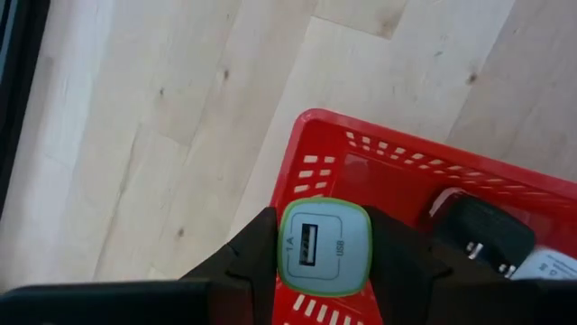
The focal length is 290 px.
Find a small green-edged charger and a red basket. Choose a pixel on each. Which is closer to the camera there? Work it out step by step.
Small green-edged charger: pixel (325, 246), depth ≈ 8.9 cm
Red basket: pixel (406, 171), depth ≈ 15.5 cm
Depths: 8.9 < 15.5
Closer: small green-edged charger
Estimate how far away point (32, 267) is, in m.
0.252
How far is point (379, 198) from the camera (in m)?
0.160
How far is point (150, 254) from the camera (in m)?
0.213
